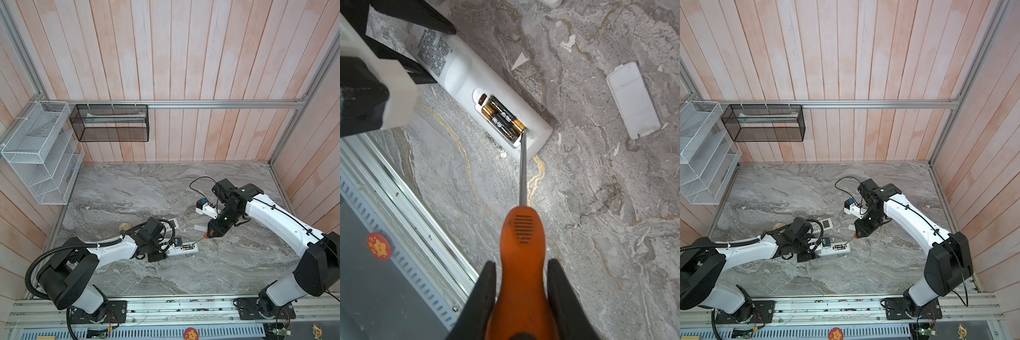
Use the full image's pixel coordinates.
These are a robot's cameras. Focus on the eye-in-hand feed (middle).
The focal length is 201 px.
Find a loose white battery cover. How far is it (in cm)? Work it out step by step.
Position in the image: (633, 100)
Edges: (619, 65), (646, 135)
Apparent size = √((646 − 619)² + (135 − 65)²) = 75 px
Real size ≈ 6.2 cm
Distance = focal length × real size ÷ apparent size = 201 × 6.2 ÷ 75 = 16.6 cm
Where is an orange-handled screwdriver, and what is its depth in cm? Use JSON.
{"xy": [521, 239], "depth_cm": 8.3}
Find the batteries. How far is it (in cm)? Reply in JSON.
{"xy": [499, 120], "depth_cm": 20.2}
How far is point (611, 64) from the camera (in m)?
0.178
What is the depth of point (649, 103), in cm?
17.2
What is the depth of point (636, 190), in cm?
19.5
